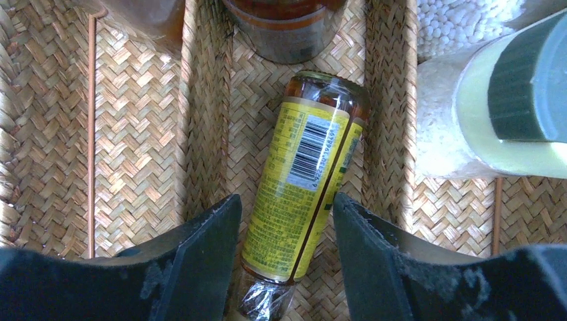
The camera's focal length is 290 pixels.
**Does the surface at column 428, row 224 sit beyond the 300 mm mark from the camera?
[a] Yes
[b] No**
b

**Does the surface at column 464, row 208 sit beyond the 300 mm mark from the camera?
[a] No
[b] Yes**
a

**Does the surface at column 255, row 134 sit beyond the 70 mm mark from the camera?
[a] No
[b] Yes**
b

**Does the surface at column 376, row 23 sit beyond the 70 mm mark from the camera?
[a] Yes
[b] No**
a

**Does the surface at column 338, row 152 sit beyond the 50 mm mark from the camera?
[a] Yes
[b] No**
a

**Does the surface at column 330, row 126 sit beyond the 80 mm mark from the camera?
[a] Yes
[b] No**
a

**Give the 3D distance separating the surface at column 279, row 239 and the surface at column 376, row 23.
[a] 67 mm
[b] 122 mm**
b

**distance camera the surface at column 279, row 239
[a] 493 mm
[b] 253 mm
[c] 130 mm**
c

